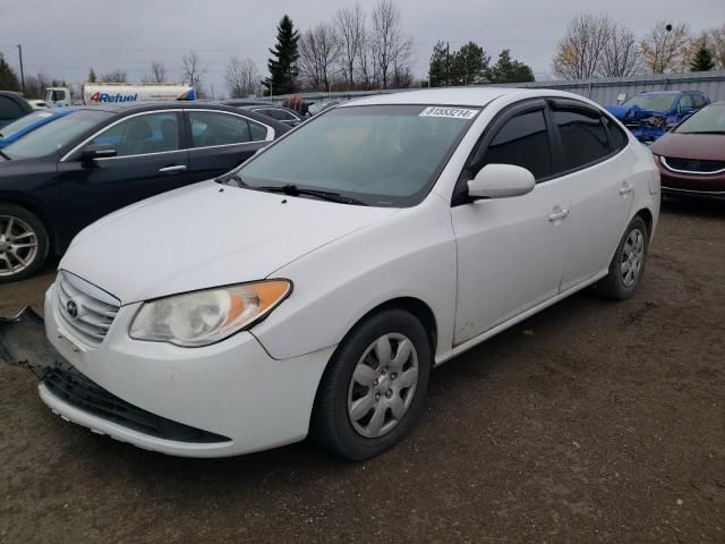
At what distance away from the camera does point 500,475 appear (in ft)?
8.76

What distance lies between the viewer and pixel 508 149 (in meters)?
3.42

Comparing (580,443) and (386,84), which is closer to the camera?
(580,443)

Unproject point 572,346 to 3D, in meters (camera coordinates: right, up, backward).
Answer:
(1.41, -0.50, -4.04)

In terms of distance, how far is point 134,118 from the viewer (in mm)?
5809

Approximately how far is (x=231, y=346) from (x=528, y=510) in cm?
137

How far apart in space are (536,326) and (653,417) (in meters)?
1.31

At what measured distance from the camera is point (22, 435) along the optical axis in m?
2.92

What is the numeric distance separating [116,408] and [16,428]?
0.96m

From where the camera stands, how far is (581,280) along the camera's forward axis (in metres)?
4.17

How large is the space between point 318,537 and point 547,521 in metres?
0.91

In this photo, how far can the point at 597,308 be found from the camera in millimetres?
4719

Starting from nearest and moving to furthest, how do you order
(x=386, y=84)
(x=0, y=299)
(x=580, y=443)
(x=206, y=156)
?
1. (x=580, y=443)
2. (x=0, y=299)
3. (x=206, y=156)
4. (x=386, y=84)

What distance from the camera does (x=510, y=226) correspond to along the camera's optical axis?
3264mm

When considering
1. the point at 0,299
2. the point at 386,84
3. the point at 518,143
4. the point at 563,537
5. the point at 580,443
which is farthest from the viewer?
the point at 386,84

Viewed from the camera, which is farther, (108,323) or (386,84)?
(386,84)

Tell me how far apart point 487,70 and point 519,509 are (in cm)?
6840

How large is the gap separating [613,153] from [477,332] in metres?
2.08

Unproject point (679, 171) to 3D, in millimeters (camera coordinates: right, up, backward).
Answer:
(4455, 1411, -8445)

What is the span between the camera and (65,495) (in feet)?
8.18

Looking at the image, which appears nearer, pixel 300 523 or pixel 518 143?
pixel 300 523

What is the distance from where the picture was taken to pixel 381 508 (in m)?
2.45

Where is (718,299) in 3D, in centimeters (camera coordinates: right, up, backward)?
(293, -23, -493)
